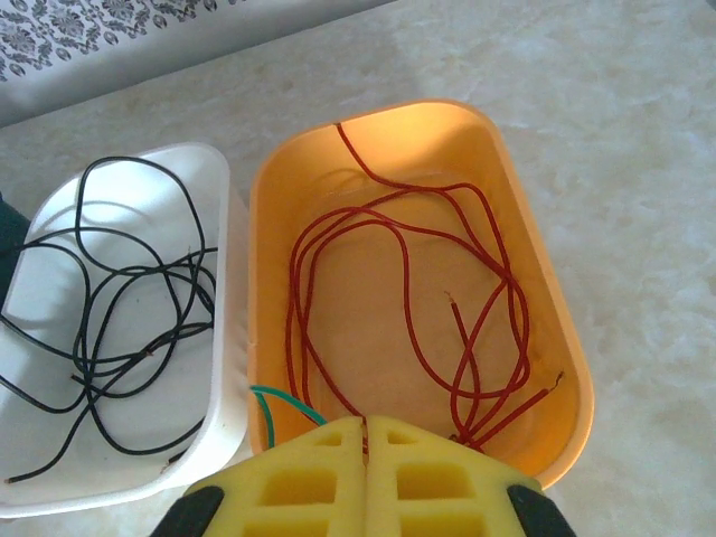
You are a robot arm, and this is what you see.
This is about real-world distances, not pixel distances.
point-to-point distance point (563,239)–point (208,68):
0.413 m
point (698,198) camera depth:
0.288 m
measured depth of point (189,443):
0.288 m
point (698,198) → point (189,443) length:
0.373 m
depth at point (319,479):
0.071 m
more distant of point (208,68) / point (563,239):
point (208,68)
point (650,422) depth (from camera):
0.237 m
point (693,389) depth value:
0.239 m
